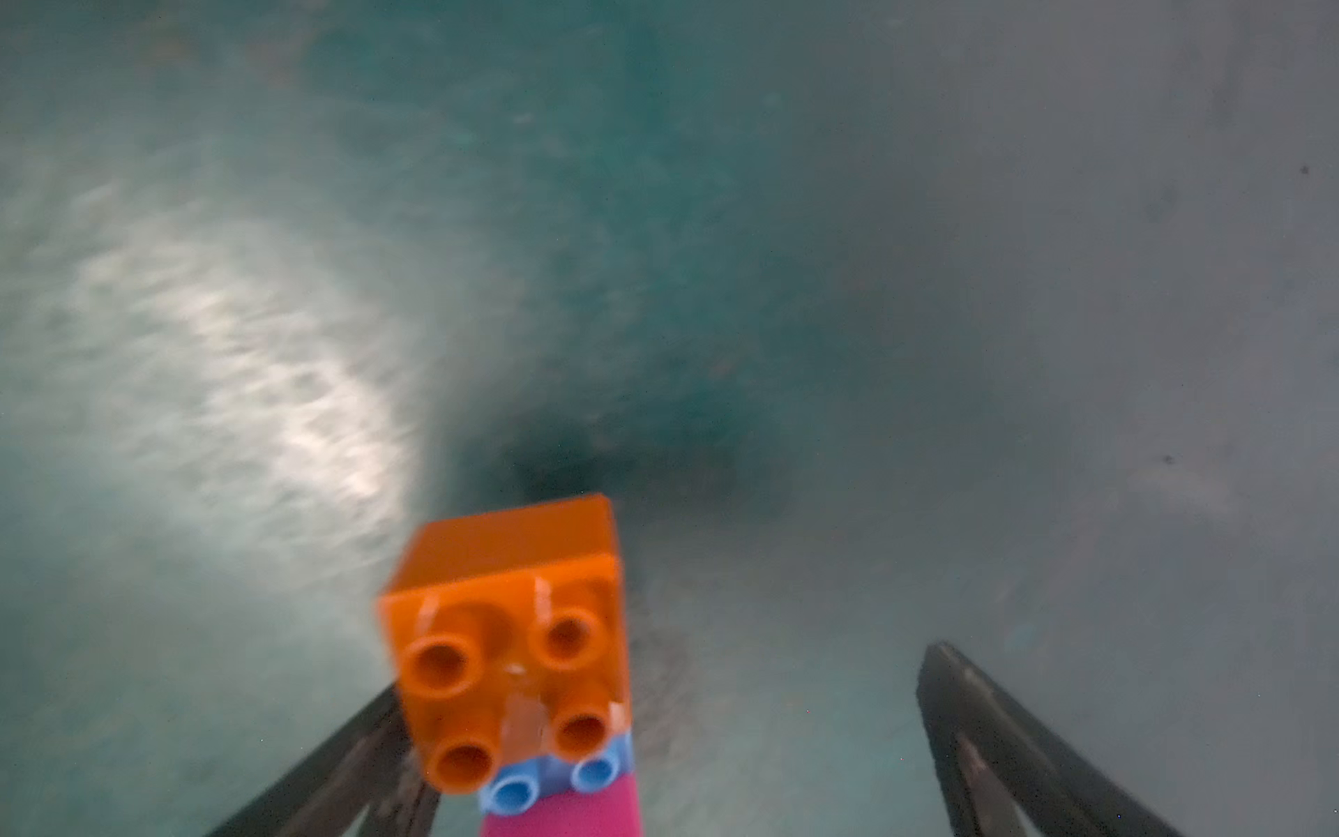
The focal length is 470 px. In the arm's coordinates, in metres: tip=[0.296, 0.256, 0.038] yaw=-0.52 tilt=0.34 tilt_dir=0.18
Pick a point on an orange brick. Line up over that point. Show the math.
Orange brick: at (507, 636)
Going straight down, the gripper lands at: (650, 597)
Gap right in the image ≈ -0.031 m
Gap up in the image ≈ 0.025 m (measured in the arm's xy plane; from this camera angle, the point appears below the landing spot)
Image right, in the arm's axes = (cos(yaw), sin(yaw)) = (cos(-0.52), sin(-0.52)) = (0.868, -0.497)
Image up, in the arm's axes = (-sin(yaw), cos(yaw)) = (0.497, 0.868)
Move = gap right × image right + gap up × image up = -0.031 × (0.868, -0.497) + 0.025 × (0.497, 0.868) = (-0.014, 0.037) m
New position = tip + move = (0.296, 0.256) + (-0.014, 0.037) = (0.282, 0.293) m
Distance to move = √((-0.014)² + 0.037²) = 0.040 m
Already lined up (within 0.02 m)? 0.040 ≥ 0.02, so no
